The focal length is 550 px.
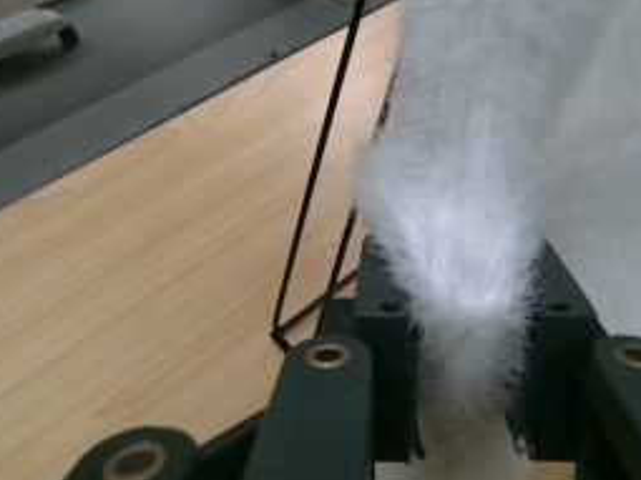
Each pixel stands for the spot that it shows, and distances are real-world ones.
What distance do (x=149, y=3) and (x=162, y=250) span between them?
1693mm

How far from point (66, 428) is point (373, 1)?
1607 mm

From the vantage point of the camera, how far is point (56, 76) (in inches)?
62.57

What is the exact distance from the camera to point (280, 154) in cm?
38.8

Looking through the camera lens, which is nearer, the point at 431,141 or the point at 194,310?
the point at 431,141

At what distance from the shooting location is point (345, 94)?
421mm

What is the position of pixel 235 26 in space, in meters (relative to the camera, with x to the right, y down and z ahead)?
(-0.245, -0.628, 1.646)

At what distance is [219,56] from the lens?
1.551 meters

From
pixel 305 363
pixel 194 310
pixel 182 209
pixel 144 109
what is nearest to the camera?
pixel 305 363

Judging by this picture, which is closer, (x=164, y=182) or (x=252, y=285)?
(x=252, y=285)

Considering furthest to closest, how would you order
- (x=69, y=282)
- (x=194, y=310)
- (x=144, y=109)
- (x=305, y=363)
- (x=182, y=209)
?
(x=144, y=109) → (x=182, y=209) → (x=69, y=282) → (x=194, y=310) → (x=305, y=363)

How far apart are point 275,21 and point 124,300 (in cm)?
148.1

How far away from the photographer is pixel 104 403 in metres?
0.288

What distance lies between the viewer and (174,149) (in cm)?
40.8

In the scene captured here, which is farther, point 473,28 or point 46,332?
point 46,332

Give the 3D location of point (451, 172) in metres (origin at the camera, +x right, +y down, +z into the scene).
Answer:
(0.019, -0.010, 0.076)

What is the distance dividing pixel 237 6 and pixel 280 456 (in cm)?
184.4

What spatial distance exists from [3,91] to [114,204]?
1432 millimetres

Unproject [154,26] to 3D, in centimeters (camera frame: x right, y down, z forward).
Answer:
(-48.7, -63.9, 170.5)

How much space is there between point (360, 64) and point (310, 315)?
238mm

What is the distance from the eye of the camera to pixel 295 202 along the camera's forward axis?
35.6 cm

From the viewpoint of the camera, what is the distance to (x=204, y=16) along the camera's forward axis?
1708 millimetres

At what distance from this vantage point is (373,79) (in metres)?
0.429
